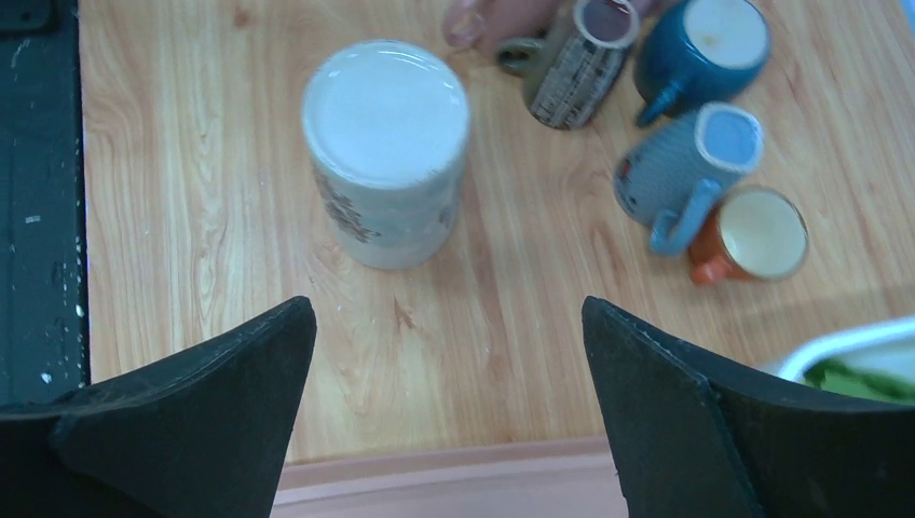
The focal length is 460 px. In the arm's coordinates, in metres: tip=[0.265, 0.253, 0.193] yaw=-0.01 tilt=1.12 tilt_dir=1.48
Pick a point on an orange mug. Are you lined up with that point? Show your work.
Orange mug: at (751, 243)
Spot straight below the gripper: (407, 343)
Error right in the image ≈ 0.222 m
Error up in the image ≈ 0.062 m
Image right, in the arm's axes = (cos(yaw), sin(yaw)) = (cos(-0.01), sin(-0.01)) = (1.000, -0.010)
Image up, in the arm's axes = (-sin(yaw), cos(yaw)) = (0.010, 1.000)
Move = error right · image right + error up · image up = 0.222 · (1.000, -0.010) + 0.062 · (0.010, 1.000) = (0.223, 0.060) m
Goal = tip + move = (0.265, 0.253) + (0.223, 0.060) = (0.488, 0.313) m
Distance to move = √(0.223² + 0.060²) = 0.231 m
Lined up (within 0.02 m)? 0.231 ≥ 0.02, so no
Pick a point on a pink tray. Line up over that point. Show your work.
Pink tray: at (535, 479)
Spot straight below the gripper: (407, 343)
Error right in the image ≈ 0.083 m
Error up in the image ≈ -0.087 m
Image right, in the arm's axes = (cos(yaw), sin(yaw)) = (cos(-0.01), sin(-0.01)) = (1.000, -0.010)
Image up, in the arm's axes = (-sin(yaw), cos(yaw)) = (0.010, 1.000)
Move = error right · image right + error up · image up = 0.083 · (1.000, -0.010) + (-0.087) · (0.010, 1.000) = (0.082, -0.088) m
Goal = tip + move = (0.265, 0.253) + (0.082, -0.088) = (0.347, 0.165) m
Distance to move = √(0.082² + (-0.088)²) = 0.120 m
Already lined up (within 0.02 m)? 0.120 ≥ 0.02, so no
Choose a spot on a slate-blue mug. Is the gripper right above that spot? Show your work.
Slate-blue mug: at (700, 62)
Spot straight below the gripper: (407, 343)
Error right in the image ≈ 0.197 m
Error up in the image ≈ 0.190 m
Image right, in the arm's axes = (cos(yaw), sin(yaw)) = (cos(-0.01), sin(-0.01)) = (1.000, -0.010)
Image up, in the arm's axes = (-sin(yaw), cos(yaw)) = (0.010, 1.000)
Move = error right · image right + error up · image up = 0.197 · (1.000, -0.010) + 0.190 · (0.010, 1.000) = (0.199, 0.188) m
Goal = tip + move = (0.265, 0.253) + (0.199, 0.188) = (0.464, 0.441) m
Distance to move = √(0.199² + 0.188²) = 0.274 m
Lined up (within 0.02 m)? 0.274 ≥ 0.02, so no
